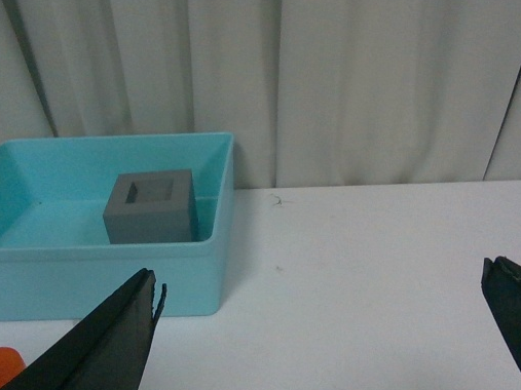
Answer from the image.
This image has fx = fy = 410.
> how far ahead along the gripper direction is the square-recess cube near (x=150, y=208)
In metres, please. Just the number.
0.286
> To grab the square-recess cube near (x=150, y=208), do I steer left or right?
left
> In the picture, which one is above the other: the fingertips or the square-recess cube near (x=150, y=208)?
the square-recess cube near (x=150, y=208)
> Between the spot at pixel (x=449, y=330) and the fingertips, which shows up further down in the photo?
the spot at pixel (x=449, y=330)
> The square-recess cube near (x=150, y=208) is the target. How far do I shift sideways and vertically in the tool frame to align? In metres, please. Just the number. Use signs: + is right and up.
[-0.138, -0.175]
